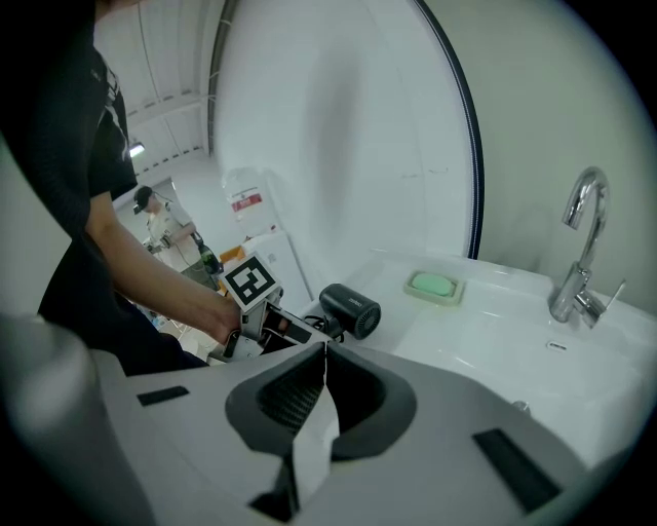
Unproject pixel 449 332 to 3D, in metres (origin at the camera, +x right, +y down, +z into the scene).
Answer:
(0.218, 0.124, 0.227)

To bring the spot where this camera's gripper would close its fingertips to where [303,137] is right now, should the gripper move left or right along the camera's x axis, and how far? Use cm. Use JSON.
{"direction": "left", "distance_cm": 9.3}

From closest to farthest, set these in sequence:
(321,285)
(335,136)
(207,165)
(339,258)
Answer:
(335,136) < (339,258) < (321,285) < (207,165)

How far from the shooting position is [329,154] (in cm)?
46.4

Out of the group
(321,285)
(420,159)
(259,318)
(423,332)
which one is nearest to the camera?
(259,318)

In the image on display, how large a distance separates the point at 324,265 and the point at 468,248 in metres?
0.660

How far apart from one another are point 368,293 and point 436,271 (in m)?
0.178

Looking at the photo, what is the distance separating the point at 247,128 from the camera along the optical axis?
2.616ft

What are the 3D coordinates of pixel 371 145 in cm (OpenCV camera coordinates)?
(11.1, -31.3, 34.4)

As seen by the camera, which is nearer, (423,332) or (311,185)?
(423,332)

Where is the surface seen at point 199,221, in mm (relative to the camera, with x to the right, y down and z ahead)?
(-2596, -857, 2541)

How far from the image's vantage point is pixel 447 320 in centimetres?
24.7

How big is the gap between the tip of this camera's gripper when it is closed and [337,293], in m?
0.194

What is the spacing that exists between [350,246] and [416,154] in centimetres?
38.9

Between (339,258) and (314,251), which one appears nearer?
(339,258)

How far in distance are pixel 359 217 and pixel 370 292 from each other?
260mm

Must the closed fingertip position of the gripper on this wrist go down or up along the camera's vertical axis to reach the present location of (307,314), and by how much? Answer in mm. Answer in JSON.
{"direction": "down", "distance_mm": 60}

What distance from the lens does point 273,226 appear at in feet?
3.282

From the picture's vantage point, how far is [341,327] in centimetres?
26.1

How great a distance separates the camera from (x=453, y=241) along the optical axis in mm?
306

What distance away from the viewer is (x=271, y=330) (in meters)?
0.197

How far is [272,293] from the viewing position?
20.3 centimetres

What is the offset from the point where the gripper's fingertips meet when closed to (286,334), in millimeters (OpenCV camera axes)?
(-50, 42, 90)

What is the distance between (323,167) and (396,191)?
29.5cm

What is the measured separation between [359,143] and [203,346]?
183.0 cm

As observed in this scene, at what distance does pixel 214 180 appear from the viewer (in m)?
2.481
